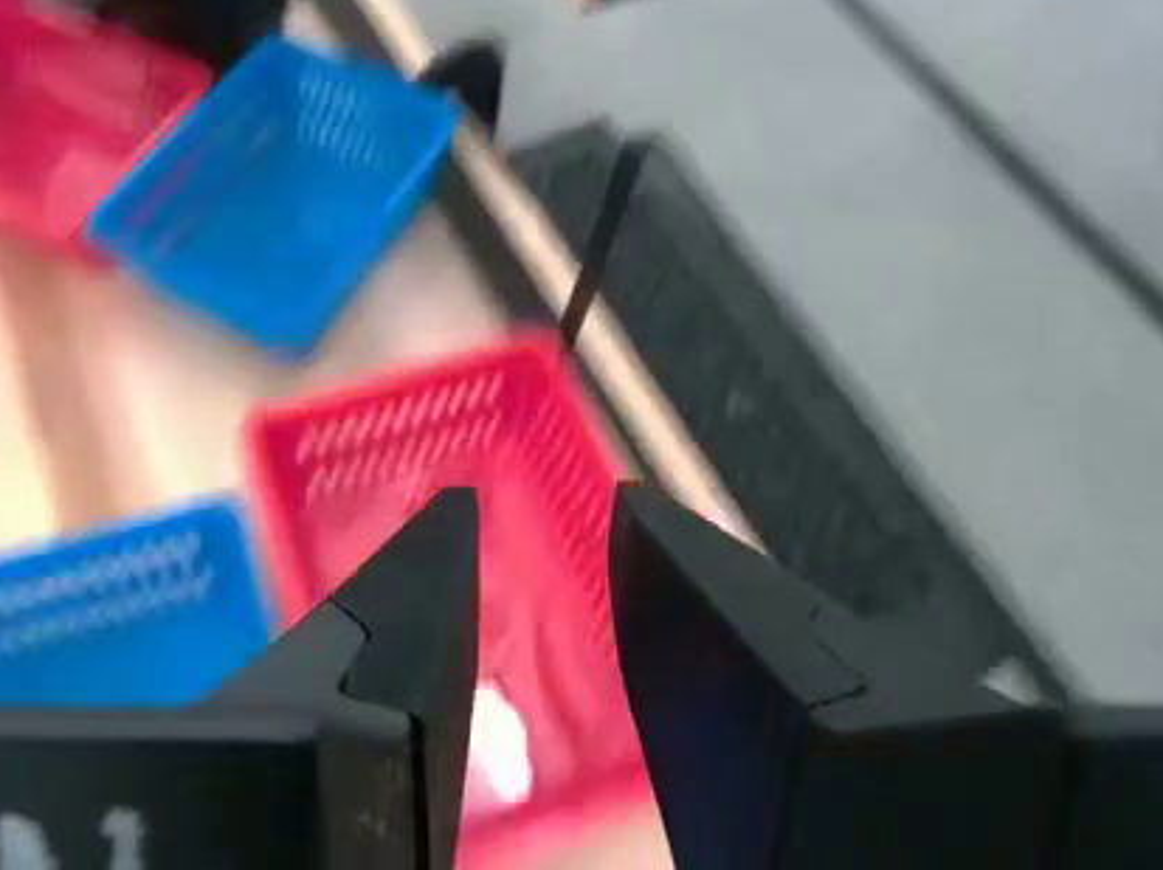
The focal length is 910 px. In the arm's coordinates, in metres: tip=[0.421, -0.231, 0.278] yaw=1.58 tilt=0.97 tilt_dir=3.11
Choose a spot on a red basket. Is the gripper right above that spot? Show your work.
Red basket: pixel (533, 511)
Where the gripper would land: (441, 841)
Gap right in the picture ≈ 0.032 m
Gap up in the picture ≈ 0.107 m
Picture right, in the arm's axes = (cos(yaw), sin(yaw)) = (cos(1.58), sin(1.58)) = (-0.009, 1.000)
Picture up, in the arm's axes = (-sin(yaw), cos(yaw)) = (-1.000, -0.009)
Move = gap right × picture right + gap up × picture up = 0.032 × (-0.009, 1.000) + 0.107 × (-1.000, -0.009) = (-0.107, 0.031) m
Goal = tip + move = (0.421, -0.231) + (-0.107, 0.031) = (0.314, -0.200) m
Length of the move = √((-0.107)² + 0.031²) = 0.111 m
Lined up (within 0.02 m)? 0.111 ≥ 0.02, so no
